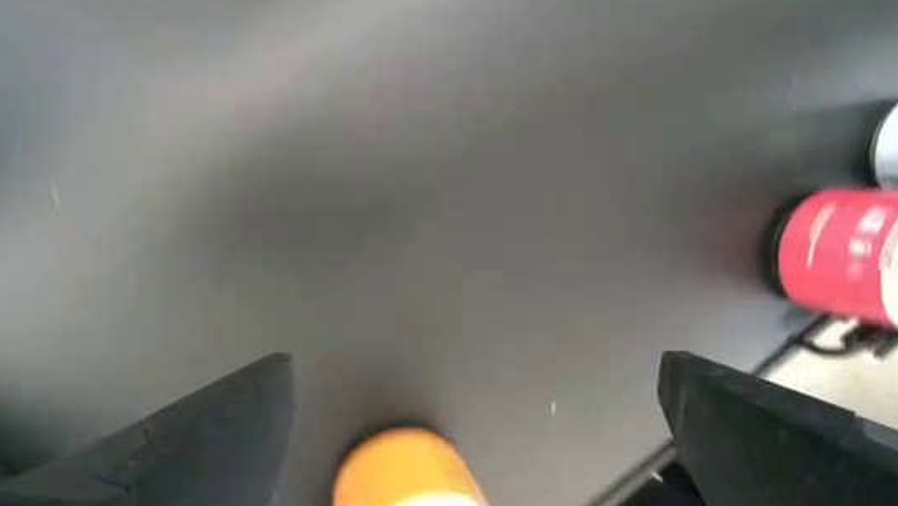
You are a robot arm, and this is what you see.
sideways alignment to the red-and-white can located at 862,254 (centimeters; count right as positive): 19.3
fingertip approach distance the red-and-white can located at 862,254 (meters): 0.145
